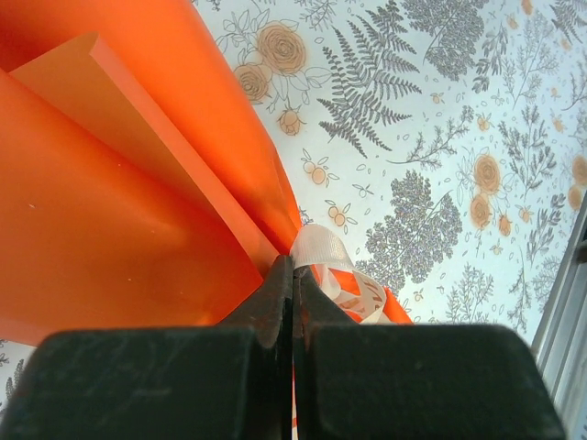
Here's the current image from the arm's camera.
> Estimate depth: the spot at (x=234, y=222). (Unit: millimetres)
130mm
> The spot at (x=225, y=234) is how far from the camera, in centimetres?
13.6cm
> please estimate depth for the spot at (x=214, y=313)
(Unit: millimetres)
147mm
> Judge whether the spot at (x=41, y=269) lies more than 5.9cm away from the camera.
yes
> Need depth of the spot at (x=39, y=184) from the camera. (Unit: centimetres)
11.0cm
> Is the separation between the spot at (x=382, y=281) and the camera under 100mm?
no
